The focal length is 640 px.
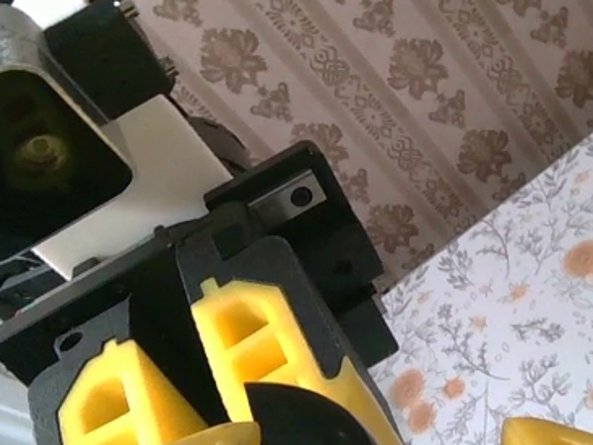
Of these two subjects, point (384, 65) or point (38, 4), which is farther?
point (384, 65)

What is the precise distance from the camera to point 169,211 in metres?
0.177

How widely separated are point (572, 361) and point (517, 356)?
2.07 inches

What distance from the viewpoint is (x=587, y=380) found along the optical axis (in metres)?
0.459

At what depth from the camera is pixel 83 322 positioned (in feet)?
0.555

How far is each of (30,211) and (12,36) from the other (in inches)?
1.51

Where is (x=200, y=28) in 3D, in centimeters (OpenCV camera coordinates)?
(-9.4, -19.3, 64.1)

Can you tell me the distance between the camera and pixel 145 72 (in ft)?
0.466

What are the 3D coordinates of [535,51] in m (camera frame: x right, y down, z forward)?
(0.264, -0.190, 0.672)

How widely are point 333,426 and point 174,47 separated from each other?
604 mm

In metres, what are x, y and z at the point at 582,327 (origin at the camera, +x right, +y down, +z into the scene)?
(0.232, 0.086, 0.493)

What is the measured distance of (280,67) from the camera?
0.665 m

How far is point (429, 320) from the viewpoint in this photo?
63.3 cm

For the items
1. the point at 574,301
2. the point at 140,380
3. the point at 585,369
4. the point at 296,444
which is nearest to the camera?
the point at 296,444

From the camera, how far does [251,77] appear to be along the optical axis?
668 mm

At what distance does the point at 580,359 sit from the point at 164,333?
1.331 ft

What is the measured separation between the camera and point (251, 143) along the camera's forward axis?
0.702 m

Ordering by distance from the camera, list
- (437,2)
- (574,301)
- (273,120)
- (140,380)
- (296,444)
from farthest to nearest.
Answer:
(273,120)
(437,2)
(574,301)
(140,380)
(296,444)

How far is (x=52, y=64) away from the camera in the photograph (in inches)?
5.09

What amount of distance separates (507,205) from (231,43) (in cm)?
33.6

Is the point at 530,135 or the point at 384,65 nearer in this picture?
the point at 384,65

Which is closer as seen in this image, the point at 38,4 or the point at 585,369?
the point at 38,4

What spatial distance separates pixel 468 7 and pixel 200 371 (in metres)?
0.580
